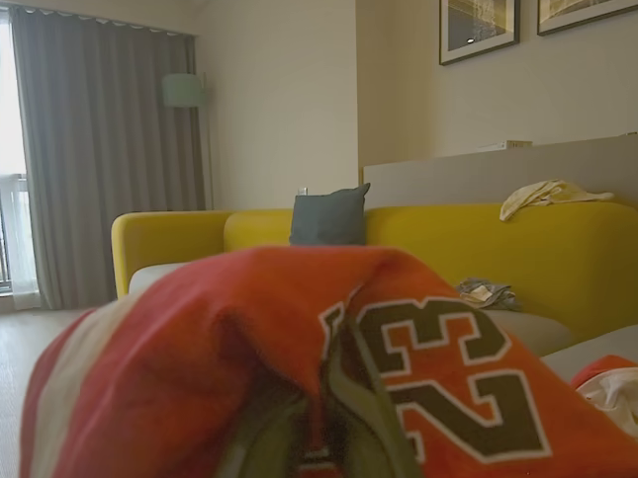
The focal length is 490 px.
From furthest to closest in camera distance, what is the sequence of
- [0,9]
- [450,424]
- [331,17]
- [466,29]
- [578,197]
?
[0,9], [331,17], [466,29], [578,197], [450,424]

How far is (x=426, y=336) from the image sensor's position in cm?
10.1

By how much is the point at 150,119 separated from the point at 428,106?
6.881ft

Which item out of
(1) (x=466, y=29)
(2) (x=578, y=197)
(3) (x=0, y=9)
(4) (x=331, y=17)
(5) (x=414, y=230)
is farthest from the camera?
(3) (x=0, y=9)

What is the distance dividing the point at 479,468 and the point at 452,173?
1.876 m

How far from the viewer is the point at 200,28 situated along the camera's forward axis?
3.566 meters

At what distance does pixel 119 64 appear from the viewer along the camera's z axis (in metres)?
3.356

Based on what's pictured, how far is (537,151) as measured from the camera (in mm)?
1619

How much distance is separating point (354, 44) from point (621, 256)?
1.581 meters

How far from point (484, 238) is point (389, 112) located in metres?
1.149

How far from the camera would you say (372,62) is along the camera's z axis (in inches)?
93.68

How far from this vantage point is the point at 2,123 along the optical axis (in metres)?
3.060

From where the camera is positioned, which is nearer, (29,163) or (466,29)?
(466,29)

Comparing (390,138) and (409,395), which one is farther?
(390,138)

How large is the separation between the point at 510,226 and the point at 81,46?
3.029m

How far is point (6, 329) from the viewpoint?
8.782 ft

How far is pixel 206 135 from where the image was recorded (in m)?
3.679

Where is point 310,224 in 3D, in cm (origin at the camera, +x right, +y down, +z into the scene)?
(-3.9, -5.9, 203.3)

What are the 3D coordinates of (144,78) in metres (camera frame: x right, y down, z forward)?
(-1.217, -1.122, 3.455)

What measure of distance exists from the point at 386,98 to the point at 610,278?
148.7 cm

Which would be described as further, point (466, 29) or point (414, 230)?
point (466, 29)

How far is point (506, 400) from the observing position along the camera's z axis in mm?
92

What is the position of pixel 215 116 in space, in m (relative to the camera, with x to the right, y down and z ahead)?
(-0.742, -0.877, 3.519)
